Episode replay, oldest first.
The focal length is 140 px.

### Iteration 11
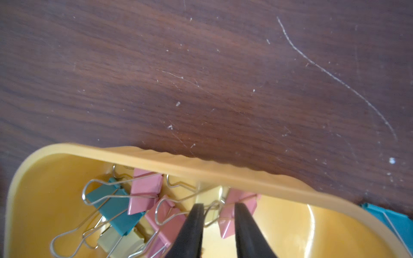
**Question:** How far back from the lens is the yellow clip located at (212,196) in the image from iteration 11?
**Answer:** 14.4 cm


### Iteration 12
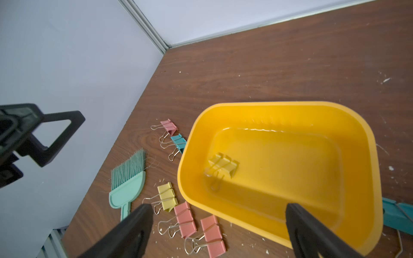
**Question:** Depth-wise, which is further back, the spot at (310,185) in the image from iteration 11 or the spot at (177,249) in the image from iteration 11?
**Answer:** the spot at (310,185) in the image from iteration 11

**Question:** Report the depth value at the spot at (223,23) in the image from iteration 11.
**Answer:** 14.3 cm

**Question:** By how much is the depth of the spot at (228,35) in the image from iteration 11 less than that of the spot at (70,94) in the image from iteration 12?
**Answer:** 29.6 cm

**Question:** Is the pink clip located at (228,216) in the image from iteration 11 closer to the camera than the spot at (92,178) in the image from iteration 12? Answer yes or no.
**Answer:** yes

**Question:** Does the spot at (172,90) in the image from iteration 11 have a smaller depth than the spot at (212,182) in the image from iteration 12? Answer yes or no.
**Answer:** yes

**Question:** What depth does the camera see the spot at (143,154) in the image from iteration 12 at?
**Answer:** 41.5 cm

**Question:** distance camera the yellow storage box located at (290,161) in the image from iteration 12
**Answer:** 24.1 cm

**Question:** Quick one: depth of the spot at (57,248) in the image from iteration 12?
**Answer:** 41.2 cm

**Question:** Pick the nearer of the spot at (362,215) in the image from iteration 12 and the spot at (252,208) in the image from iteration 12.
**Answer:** the spot at (362,215) in the image from iteration 12

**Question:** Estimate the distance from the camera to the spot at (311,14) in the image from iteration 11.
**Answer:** 13.3 cm

